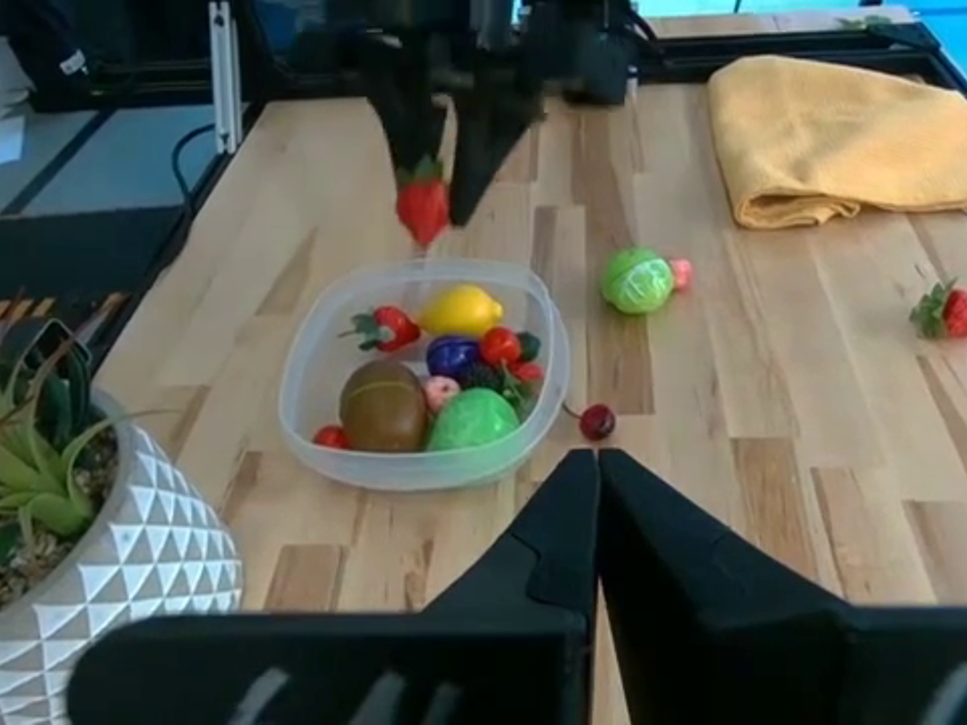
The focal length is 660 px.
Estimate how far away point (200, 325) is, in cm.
49.3
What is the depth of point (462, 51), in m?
0.314
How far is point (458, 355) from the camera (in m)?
0.402
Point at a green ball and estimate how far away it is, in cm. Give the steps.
Location: (637, 278)
Opposite edges: (621, 313), (653, 250)
Apparent size = sqrt((653 - 621)^2 + (313 - 250)^2) = 71 px
Real size ≈ 4.9 cm
Distance = focal length * real size / apparent size = 660 * 4.9 / 71 = 45.5 cm
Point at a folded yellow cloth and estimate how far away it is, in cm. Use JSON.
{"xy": [865, 129], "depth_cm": 54.9}
